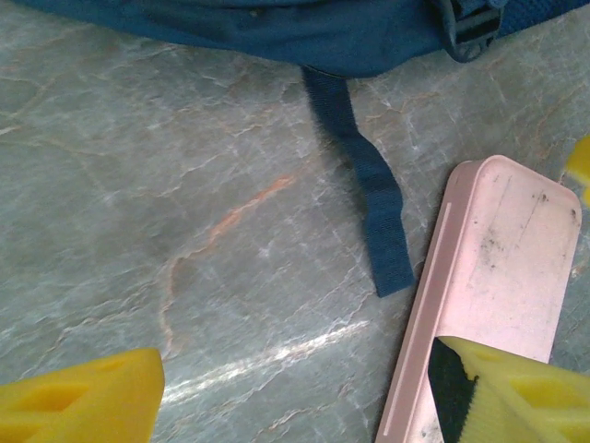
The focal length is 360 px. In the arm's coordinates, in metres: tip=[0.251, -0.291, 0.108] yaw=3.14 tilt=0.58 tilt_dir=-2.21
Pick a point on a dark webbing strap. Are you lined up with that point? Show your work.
Dark webbing strap: at (369, 198)
Going straight down, the gripper lands at: (229, 292)
Error right in the picture ≈ 0.072 m
Error up in the picture ≈ 0.047 m
Picture right, in the arm's axes = (cos(yaw), sin(yaw)) = (cos(3.14), sin(3.14)) = (-1.000, 0.002)
Picture up, in the arm's axes = (-sin(yaw), cos(yaw)) = (-0.002, -1.000)
Move = error right × picture right + error up × picture up = 0.072 × (-1.000, 0.002) + 0.047 × (-0.002, -1.000) = (-0.072, -0.047) m
Goal = tip + move = (0.251, -0.291) + (-0.072, -0.047) = (0.179, -0.338) m
Length of the move = √((-0.072)² + (-0.047)²) = 0.086 m
Lined up (within 0.02 m)? 0.086 ≥ 0.02, so no
